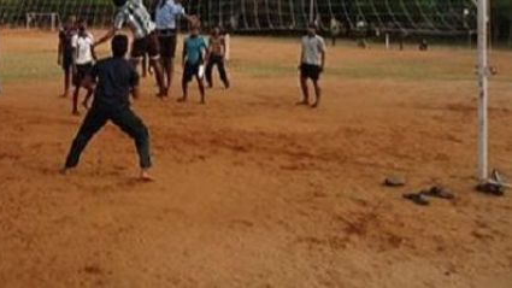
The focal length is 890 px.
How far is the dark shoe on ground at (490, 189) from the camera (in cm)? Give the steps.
Edges: (475, 185), (504, 191)
Physical size ≈ 31.1 cm
Size in the image = sqrt((504 - 475)^2 + (191 - 185)^2) = 30 px
Distance from the camera = focal length * physical size / size in the image = 890 * 31.1 / 30 = 922.6 cm
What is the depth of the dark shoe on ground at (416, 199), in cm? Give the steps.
Edges: (402, 195), (429, 200)
Physical size ≈ 27.6 cm
Size in the image = sqrt((429 - 402)^2 + (200 - 195)^2) = 27 px
Distance from the camera = focal length * physical size / size in the image = 890 * 27.6 / 27 = 909.8 cm
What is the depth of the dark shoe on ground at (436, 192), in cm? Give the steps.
Edges: (421, 191), (455, 196)
Physical size ≈ 35.5 cm
Size in the image = sqrt((455 - 421)^2 + (196 - 191)^2) = 34 px
Distance from the camera = focal length * physical size / size in the image = 890 * 35.5 / 34 = 929.3 cm
